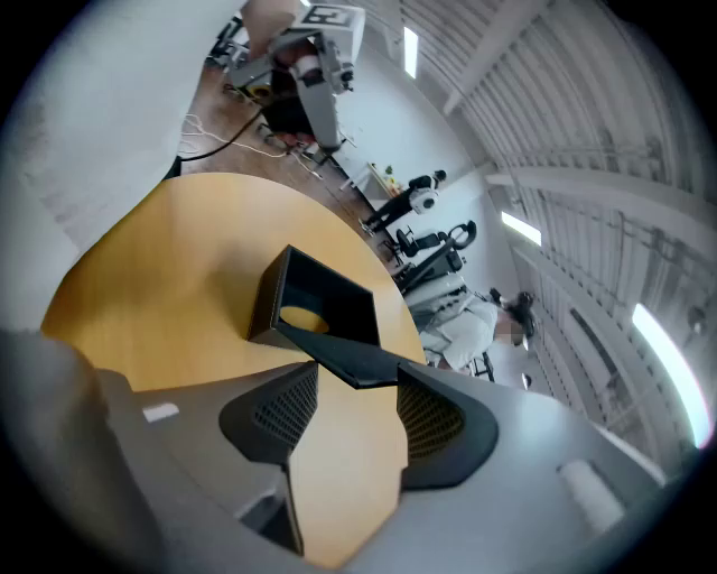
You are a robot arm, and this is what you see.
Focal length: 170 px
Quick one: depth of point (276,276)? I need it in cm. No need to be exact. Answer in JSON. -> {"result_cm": 16}
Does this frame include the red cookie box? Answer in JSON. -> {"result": false}
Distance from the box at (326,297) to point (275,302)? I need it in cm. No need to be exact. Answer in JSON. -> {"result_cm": 13}
